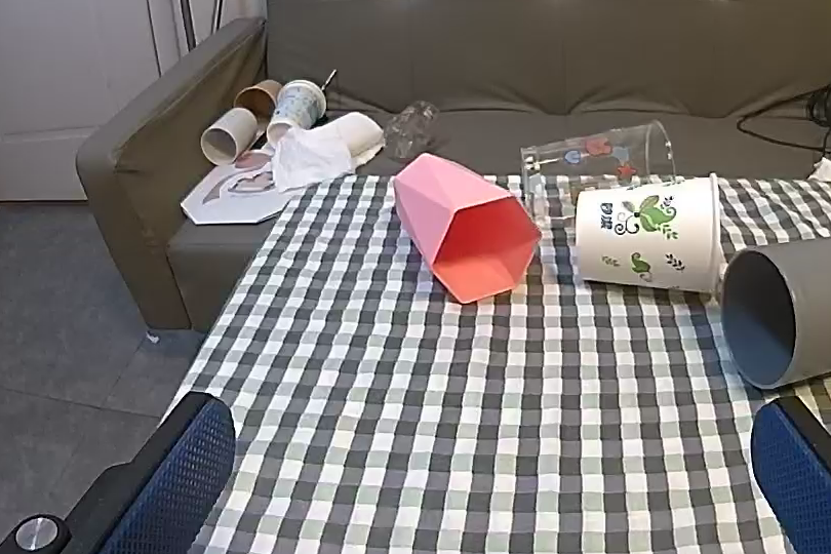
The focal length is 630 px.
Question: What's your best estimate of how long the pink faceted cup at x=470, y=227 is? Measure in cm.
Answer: 10.6

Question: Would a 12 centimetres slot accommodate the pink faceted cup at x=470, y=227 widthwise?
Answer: yes

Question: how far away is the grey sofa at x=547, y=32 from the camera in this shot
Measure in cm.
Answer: 115.6

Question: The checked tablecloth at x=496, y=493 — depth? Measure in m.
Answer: 0.250

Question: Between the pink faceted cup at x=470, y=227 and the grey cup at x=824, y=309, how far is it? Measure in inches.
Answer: 7.5

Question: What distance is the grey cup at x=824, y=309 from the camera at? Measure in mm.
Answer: 262

